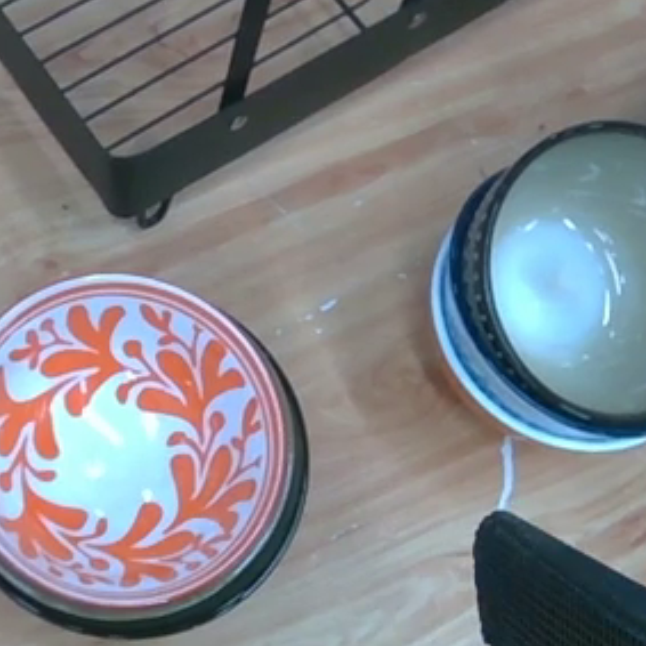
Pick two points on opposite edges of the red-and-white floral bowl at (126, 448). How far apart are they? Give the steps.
Real span ~ 12.3 cm
Opposite edges: (59, 622), (191, 293)
Span in the image = sqrt((191 - 59)**2 + (622 - 293)**2) = 354 px
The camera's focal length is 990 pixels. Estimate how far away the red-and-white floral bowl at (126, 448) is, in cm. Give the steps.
Depth = focal length * real span / span in the image = 990 * 12.3 / 354 = 34.4 cm
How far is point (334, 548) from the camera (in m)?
0.414
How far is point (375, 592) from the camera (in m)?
0.410
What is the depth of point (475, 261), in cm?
35.4
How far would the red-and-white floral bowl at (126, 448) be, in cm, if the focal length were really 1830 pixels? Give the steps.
Depth = focal length * real span / span in the image = 1830 * 12.3 / 354 = 63.6 cm
